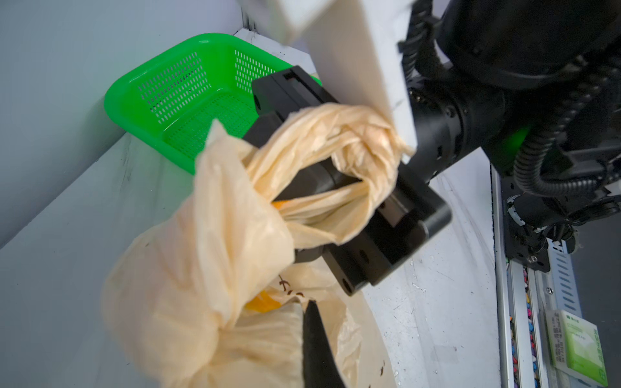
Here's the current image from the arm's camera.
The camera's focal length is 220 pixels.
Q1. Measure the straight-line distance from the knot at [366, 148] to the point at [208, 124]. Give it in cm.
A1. 44.3 centimetres.

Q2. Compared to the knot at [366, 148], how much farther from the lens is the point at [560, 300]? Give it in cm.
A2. 29.5 centimetres.

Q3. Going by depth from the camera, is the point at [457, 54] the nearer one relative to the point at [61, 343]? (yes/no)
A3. Yes.

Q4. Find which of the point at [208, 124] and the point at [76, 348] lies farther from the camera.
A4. The point at [208, 124].

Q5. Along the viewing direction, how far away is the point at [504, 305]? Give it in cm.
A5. 35.4 centimetres.

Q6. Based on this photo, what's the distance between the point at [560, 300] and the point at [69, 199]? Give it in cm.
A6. 81.8 centimetres.

